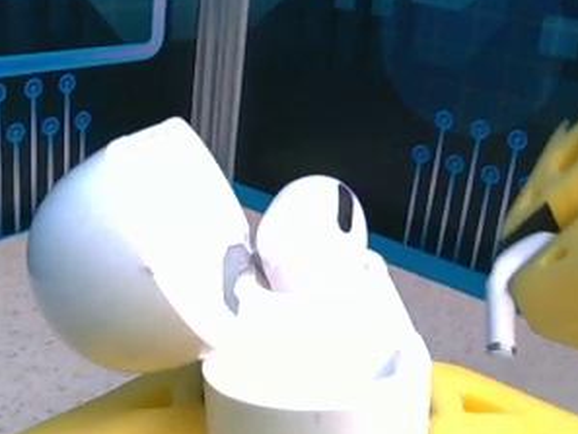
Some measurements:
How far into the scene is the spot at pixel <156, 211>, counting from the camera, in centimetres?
I'd estimate 6.8 cm.
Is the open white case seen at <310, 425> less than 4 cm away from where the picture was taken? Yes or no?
No
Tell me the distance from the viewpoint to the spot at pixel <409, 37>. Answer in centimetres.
The spot at pixel <409, 37> sits about 71.0 cm away.
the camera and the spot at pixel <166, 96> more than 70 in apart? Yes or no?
No
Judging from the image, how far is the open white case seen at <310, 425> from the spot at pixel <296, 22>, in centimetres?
Approximately 75.3 cm.
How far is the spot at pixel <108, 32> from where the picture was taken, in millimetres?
Looks like 727 mm.
